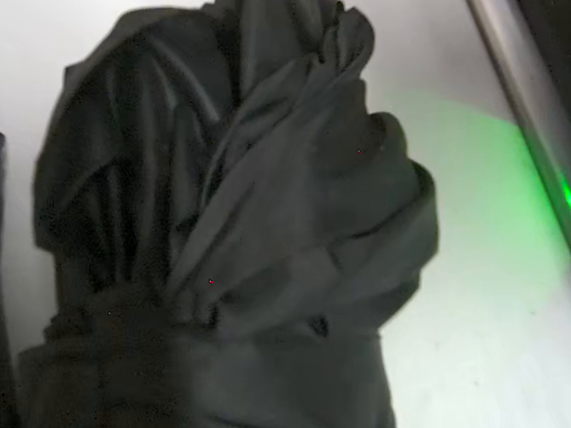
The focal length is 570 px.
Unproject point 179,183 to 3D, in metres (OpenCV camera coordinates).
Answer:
(-0.017, -0.005, 0.086)

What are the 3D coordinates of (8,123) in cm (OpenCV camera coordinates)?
(-8.2, -2.5, 15.9)

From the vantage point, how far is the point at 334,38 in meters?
0.100

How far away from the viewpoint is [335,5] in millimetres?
105

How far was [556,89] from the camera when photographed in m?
0.147

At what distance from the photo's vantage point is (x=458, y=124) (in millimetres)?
151

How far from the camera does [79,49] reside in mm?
163

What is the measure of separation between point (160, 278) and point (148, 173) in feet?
0.050

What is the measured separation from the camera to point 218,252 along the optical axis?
3.30 inches

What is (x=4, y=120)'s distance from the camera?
0.159m

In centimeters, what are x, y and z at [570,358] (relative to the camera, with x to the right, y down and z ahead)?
(6.0, 2.8, 13.8)

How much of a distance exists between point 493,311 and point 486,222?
1.9 centimetres

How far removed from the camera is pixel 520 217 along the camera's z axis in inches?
5.72

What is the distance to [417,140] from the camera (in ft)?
0.495
